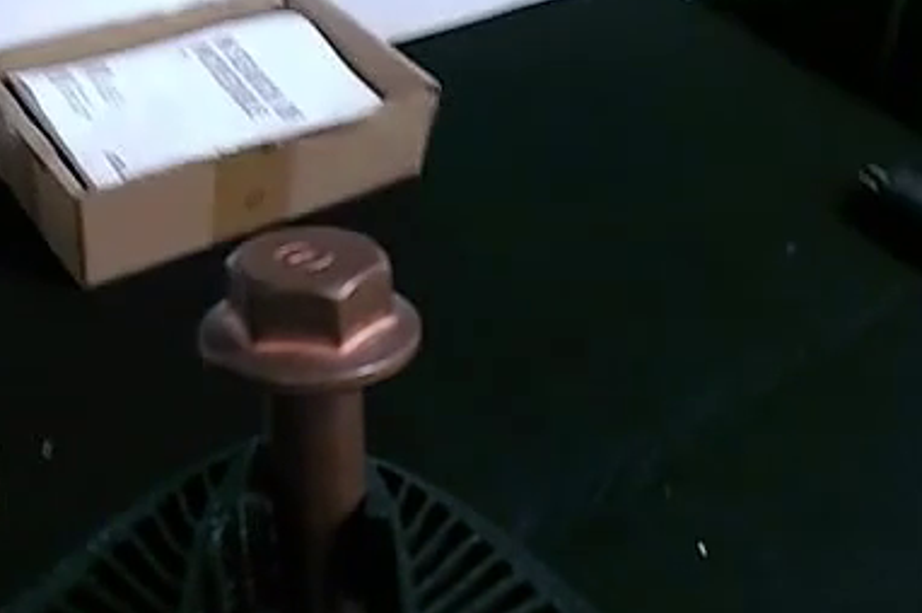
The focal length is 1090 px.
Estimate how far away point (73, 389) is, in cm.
39.6
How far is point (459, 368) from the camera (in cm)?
43.7
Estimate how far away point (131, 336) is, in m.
0.42
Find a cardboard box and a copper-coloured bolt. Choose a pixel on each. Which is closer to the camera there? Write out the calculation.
Cardboard box: at (114, 232), depth ~ 42.2 cm
Copper-coloured bolt: at (312, 324), depth ~ 10.9 cm
Compare the depths: 10.9 < 42.2
Answer: copper-coloured bolt
